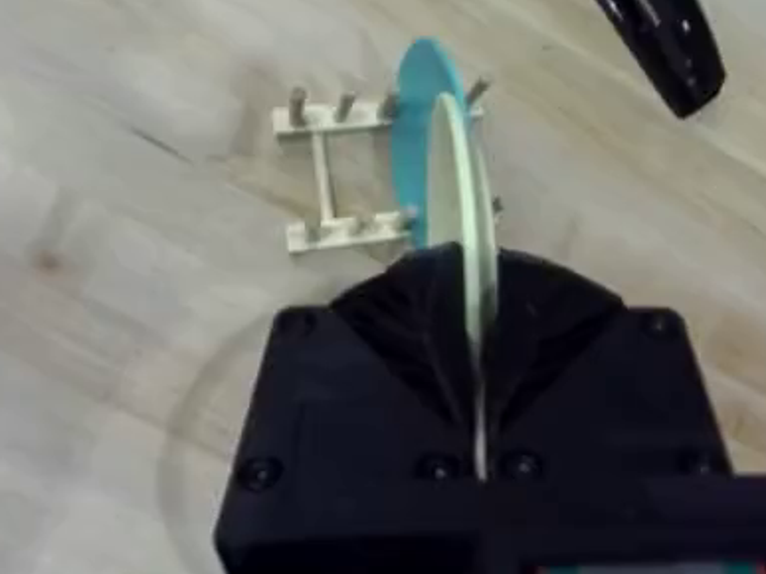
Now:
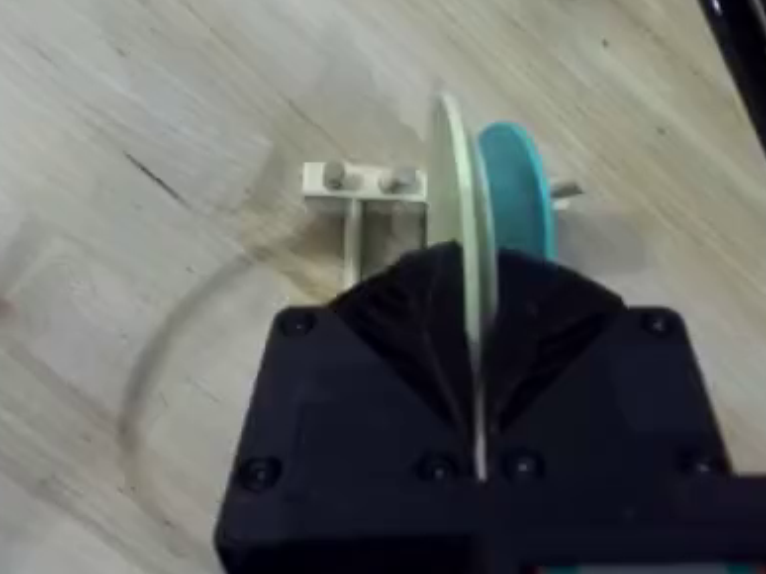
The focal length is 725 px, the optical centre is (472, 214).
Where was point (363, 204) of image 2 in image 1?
[323, 135]
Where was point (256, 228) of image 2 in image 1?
[242, 168]
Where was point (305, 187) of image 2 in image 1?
[276, 128]
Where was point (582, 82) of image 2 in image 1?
[478, 19]
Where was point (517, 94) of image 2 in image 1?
[429, 36]
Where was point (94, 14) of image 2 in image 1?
[85, 24]
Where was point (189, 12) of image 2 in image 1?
[159, 11]
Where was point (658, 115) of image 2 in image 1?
[542, 36]
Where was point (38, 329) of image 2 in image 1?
[84, 273]
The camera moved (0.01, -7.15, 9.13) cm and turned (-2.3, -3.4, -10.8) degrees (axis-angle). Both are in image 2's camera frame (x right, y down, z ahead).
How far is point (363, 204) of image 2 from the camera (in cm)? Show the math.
Same point in image 1: (323, 135)
Lens distortion: small
Corrected for the turn = (323, 135) rotated by (2.3, 3.4, 10.8) degrees = (386, 84)
Shift in y = 84 - 204 = -120 px
Pixels from centre = 84 - 214 = -130 px
Depth = (focal length · move down - pixels from centre · move ahead) / shift = (725 · (-7.15) - (-130) · 9.13) / (-120) = (-5183.75 - (-1186.9)) / (-120) = -3996.85 / (-120) = 33.3 cm
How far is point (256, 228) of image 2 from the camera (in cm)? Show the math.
Same point in image 1: (242, 168)
Lens distortion: small
Corrected for the turn = (242, 168) rotated by (2.3, 3.4, 10.8) degrees = (303, 102)
Shift in y = 102 - 228 = -126 px
Pixels from centre = 102 - 214 = -112 px
Depth = (focal length · move down - pixels from centre · move ahead) / shift = (725 · (-7.15) - (-112) · 9.13) / (-126) = (-5183.75 - (-1022.56)) / (-126) = -4161.19 / (-126) = 33.0 cm
